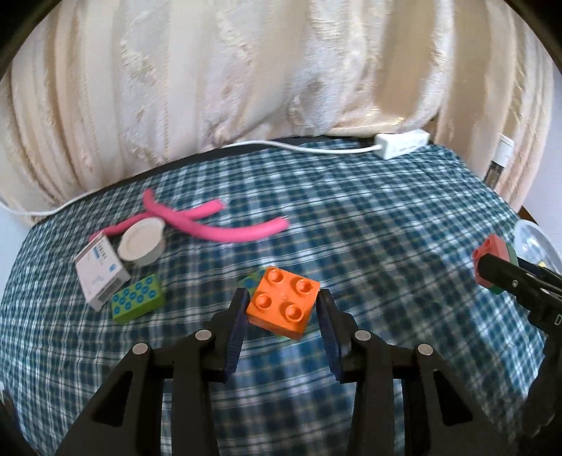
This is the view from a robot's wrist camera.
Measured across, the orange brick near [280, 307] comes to 31 mm.
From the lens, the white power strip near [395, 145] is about 343 mm away.
